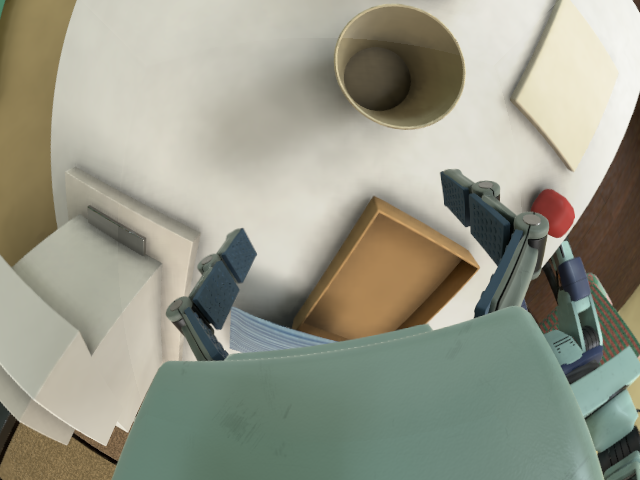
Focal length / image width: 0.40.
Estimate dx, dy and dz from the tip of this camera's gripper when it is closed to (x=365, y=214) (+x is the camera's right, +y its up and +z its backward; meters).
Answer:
(0.033, 0.010, -0.096)

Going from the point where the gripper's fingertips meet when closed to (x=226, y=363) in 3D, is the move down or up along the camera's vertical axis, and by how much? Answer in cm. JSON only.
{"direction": "down", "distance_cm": 4.5}

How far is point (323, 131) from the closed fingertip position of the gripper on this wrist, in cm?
11.4

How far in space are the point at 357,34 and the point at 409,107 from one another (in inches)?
2.89

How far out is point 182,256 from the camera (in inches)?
11.80

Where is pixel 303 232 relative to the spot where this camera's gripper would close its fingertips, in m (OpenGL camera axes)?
(-0.034, -0.008, -0.129)

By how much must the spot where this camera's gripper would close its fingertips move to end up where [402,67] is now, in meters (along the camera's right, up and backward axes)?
(0.061, 0.141, -0.021)

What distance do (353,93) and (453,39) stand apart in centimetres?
11.9

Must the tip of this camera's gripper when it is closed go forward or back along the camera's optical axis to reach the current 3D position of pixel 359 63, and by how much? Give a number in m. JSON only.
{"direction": "forward", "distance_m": 0.024}

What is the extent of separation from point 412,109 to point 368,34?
2.62 inches

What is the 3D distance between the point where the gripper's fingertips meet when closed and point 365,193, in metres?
0.11

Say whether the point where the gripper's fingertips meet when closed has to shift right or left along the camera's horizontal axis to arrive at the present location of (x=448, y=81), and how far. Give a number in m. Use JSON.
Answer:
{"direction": "right", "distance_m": 0.067}

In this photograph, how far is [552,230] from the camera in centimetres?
21.3

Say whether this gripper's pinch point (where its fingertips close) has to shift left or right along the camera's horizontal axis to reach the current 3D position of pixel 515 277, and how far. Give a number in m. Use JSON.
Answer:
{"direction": "right", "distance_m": 0.051}

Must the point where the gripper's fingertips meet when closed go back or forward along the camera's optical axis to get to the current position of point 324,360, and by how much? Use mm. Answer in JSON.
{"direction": "back", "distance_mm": 123}

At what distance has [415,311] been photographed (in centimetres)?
34.4

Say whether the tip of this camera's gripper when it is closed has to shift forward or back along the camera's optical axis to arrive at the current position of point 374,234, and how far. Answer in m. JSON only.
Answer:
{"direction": "forward", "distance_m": 0.118}

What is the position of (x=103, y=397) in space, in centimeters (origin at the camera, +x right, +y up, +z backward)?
(-27.1, -19.7, -19.8)

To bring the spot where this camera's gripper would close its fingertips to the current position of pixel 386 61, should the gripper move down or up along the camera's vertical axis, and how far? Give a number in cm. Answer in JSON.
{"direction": "up", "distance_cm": 14.5}

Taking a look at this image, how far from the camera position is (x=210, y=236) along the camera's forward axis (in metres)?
0.31
